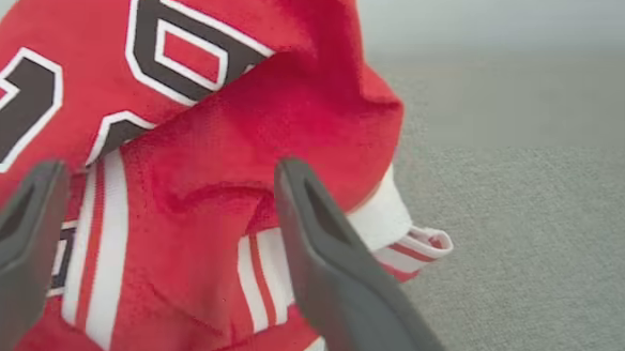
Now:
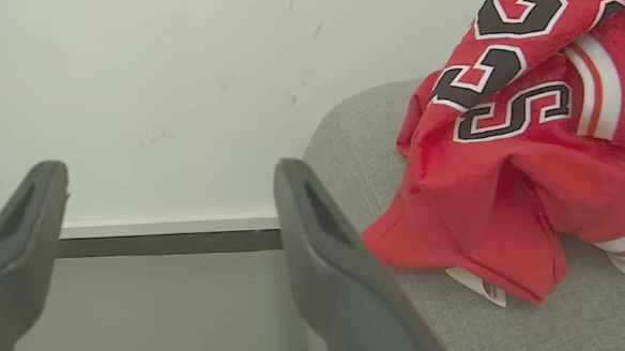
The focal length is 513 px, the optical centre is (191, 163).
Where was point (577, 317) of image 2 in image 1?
out of view
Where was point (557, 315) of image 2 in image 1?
out of view
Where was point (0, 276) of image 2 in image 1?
on the gripper
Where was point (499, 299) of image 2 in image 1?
out of view
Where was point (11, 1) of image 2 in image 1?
out of view
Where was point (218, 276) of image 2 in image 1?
out of view
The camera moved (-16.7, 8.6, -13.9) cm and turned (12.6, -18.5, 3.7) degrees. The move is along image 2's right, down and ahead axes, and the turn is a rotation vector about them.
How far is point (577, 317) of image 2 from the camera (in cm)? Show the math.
Match in image 1: out of view, so can't triangulate
Depth: about 25.2 cm
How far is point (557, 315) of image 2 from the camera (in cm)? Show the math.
Match in image 1: out of view, so can't triangulate
Depth: about 25.7 cm
